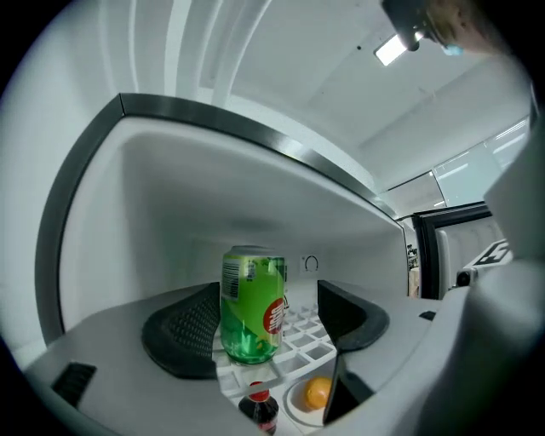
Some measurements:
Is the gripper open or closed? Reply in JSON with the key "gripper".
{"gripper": "open"}
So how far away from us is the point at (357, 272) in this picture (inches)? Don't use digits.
ten inches
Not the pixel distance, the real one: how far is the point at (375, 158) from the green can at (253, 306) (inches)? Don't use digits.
one hundred twenty-one inches
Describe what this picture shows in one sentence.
A wide-angle view from a gripper shows its two black fingers on either side of a green can inside a white, fridge-like compartment, with a red-capped bottle and an orange fruit on a white dish below.
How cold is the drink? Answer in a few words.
Can't tell from the photo.
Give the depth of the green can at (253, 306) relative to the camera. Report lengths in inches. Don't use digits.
four inches
